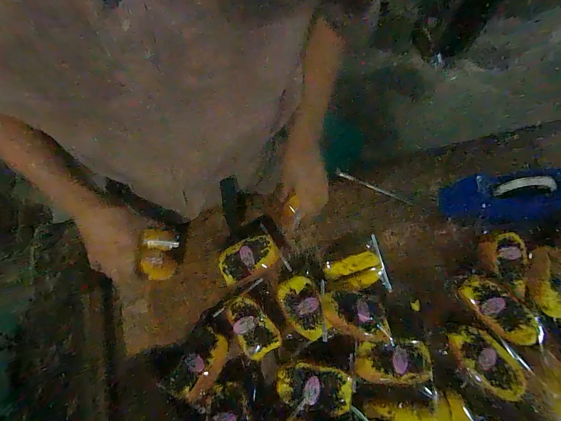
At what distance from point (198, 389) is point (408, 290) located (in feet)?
1.326

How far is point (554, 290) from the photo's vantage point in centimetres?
48.3

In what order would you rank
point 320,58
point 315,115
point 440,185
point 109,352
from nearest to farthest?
point 320,58 → point 315,115 → point 109,352 → point 440,185

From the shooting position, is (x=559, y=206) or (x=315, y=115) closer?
(x=315, y=115)

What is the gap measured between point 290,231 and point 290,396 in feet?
0.919

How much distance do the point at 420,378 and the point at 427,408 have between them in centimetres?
4.4

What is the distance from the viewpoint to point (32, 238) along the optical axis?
45.3 cm

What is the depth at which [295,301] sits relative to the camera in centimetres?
49.7

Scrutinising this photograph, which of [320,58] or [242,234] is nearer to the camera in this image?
[320,58]

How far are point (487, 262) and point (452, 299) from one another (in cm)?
9.6

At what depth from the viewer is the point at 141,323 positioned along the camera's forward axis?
0.507 m

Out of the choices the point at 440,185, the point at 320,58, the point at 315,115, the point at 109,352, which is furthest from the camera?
the point at 440,185

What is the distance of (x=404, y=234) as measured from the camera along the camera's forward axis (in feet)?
1.863

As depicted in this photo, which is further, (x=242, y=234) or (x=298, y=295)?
(x=242, y=234)

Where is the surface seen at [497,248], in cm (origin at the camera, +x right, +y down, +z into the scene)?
(40.2, 6.9, 52.2)

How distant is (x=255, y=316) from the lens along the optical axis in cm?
49.1

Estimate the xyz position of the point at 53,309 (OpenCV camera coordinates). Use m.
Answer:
(-0.368, 0.161, 0.458)

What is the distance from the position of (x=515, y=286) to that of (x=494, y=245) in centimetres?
7.6

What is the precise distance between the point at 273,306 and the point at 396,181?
0.360m

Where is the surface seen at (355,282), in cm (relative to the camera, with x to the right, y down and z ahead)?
(13.4, 13.0, 50.7)

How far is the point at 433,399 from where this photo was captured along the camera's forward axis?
447 mm

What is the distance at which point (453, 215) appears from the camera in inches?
22.17

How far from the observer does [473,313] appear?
1.621ft
